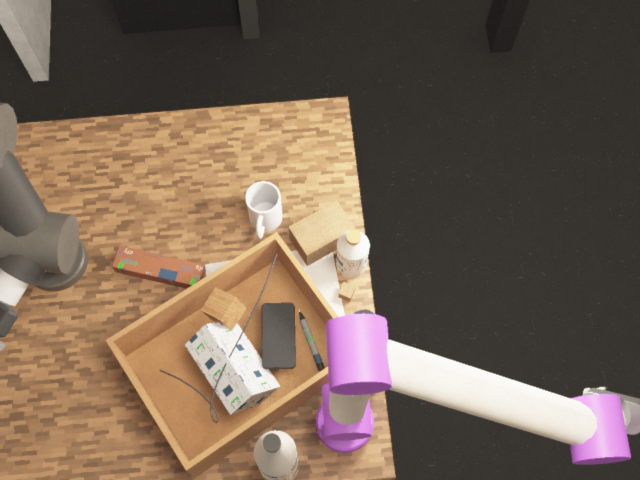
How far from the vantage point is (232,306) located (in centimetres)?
167.2

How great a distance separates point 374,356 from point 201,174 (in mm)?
891

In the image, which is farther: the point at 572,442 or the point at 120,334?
the point at 120,334

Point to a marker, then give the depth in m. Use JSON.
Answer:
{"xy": [311, 342], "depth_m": 1.744}

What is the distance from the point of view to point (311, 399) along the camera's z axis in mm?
1719

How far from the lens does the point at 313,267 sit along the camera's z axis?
1.826 m

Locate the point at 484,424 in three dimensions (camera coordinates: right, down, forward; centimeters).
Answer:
(50.4, 56.5, 258.1)

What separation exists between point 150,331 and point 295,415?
34.1 centimetres

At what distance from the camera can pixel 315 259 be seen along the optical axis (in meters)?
1.817

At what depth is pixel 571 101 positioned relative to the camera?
118.67 inches

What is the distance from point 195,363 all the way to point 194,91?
59.80 inches

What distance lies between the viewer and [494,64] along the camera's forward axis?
10.080ft

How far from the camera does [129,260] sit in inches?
70.55

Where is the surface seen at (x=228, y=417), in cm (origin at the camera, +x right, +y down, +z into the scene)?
(-18.5, 35.8, 170.0)

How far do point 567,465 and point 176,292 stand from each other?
1.400m

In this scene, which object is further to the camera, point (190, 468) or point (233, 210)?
point (233, 210)

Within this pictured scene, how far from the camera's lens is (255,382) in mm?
1633

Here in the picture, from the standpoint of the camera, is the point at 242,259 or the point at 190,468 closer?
the point at 190,468
